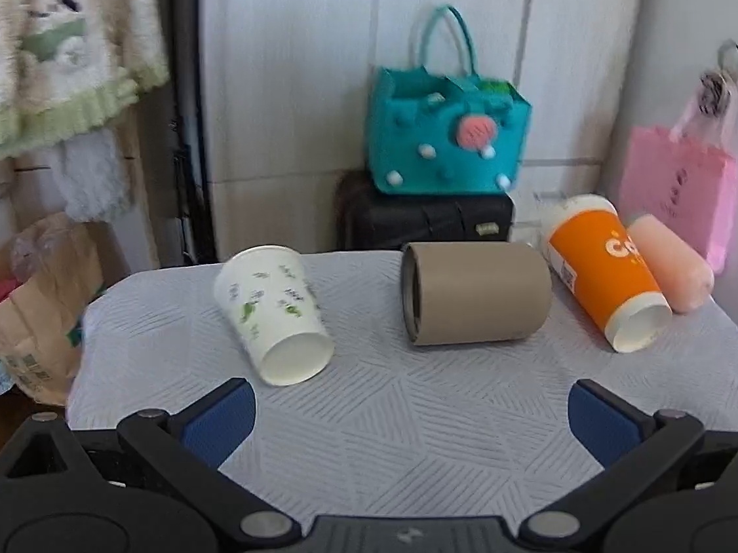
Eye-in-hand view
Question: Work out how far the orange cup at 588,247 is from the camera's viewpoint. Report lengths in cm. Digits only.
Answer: 40.4

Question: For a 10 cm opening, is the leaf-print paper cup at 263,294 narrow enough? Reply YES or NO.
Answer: YES

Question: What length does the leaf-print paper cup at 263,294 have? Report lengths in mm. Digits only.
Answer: 98

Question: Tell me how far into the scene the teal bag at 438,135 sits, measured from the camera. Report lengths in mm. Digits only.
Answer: 861

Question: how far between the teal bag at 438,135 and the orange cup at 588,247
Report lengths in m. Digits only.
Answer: 0.517

